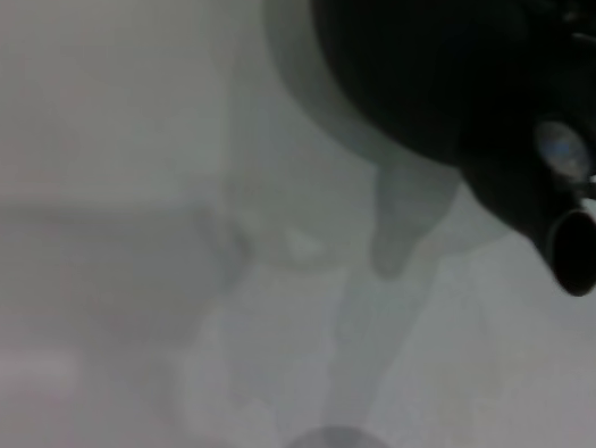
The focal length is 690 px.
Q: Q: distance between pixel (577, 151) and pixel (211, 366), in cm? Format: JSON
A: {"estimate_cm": 12.5}
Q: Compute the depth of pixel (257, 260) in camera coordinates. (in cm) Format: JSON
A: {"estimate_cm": 23.1}
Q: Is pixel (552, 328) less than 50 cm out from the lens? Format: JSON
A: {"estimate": true}
